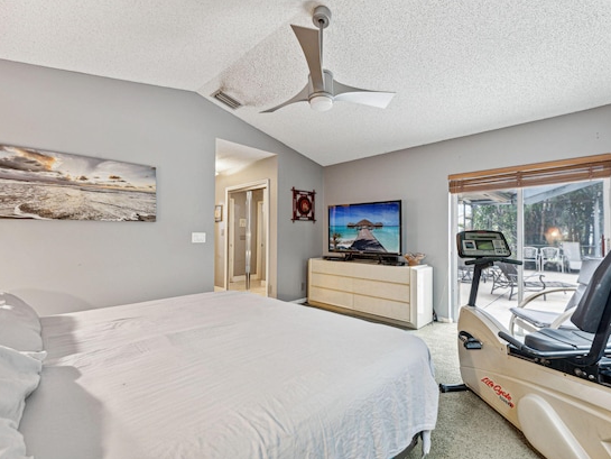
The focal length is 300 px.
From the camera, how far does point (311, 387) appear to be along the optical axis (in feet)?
3.46

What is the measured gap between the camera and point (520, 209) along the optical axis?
3.36 m

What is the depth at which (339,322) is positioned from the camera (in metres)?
1.80

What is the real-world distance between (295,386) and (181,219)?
2.89 metres

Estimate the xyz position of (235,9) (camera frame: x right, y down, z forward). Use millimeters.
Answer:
(-508, -1625, 2227)

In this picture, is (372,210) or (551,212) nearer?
(551,212)

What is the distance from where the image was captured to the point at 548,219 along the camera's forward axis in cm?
319

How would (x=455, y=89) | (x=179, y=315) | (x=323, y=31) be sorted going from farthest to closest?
(x=455, y=89)
(x=323, y=31)
(x=179, y=315)

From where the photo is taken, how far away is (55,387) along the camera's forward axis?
108 centimetres

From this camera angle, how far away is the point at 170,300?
2.46 meters

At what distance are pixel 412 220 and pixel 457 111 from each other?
1582mm

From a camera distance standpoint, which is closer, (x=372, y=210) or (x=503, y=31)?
(x=503, y=31)

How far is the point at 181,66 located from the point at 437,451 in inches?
143

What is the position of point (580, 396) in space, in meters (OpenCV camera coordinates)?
(1.33, 0.81, 1.38)

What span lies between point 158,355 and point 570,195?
13.0ft

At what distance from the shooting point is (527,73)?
2.45 metres

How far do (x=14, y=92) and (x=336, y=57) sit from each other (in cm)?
276

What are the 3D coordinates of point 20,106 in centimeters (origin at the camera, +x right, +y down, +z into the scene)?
(-242, -105, 266)

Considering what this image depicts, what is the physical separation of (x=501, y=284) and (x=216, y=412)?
12.6 feet

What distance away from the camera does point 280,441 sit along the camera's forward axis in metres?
0.84

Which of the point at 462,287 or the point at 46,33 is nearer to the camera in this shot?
the point at 46,33

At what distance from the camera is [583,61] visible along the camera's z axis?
2.24 meters

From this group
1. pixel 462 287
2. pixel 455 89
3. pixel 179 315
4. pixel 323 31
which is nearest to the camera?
pixel 179 315
